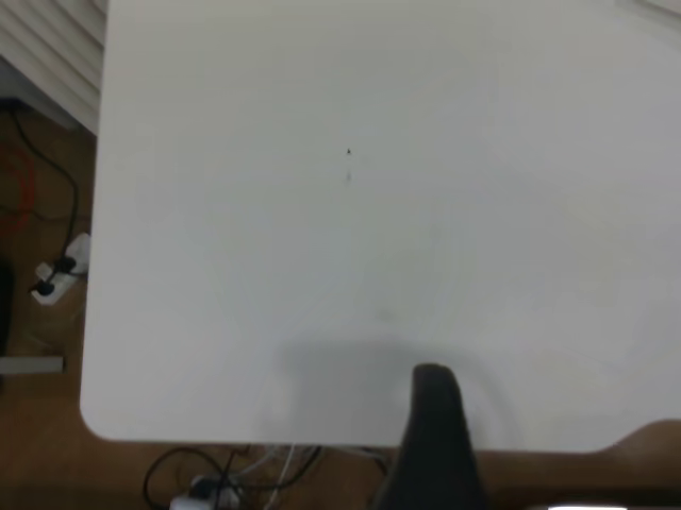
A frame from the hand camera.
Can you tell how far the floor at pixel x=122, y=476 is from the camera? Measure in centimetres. 162.1 cm
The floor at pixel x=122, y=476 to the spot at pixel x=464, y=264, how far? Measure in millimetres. 1384 mm
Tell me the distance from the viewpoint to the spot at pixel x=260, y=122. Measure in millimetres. 558 mm
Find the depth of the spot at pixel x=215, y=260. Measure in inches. 21.5 in
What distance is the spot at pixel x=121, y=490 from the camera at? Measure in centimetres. 161.8 cm
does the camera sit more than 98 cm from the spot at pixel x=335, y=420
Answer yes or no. no
